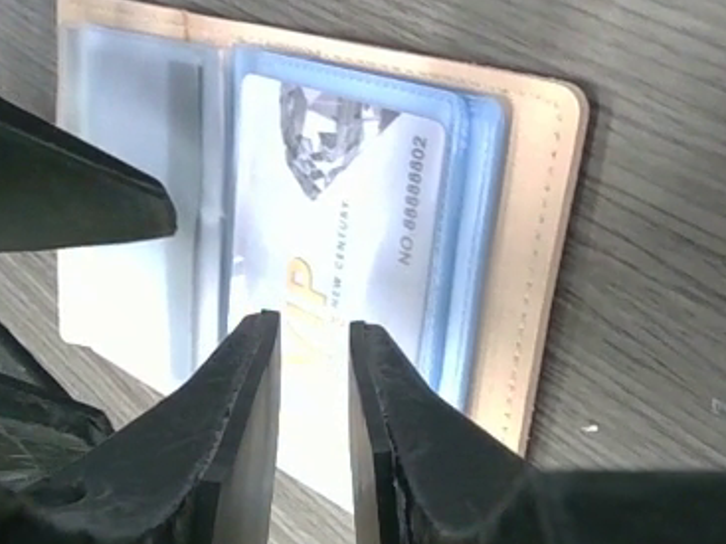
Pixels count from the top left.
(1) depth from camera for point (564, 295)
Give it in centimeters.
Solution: 15.5
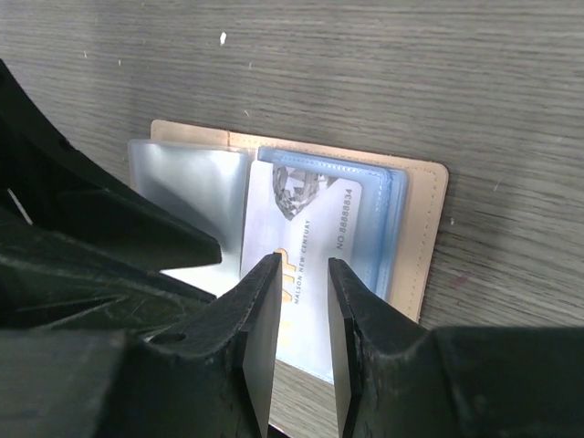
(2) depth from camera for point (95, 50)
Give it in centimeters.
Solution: 24.2
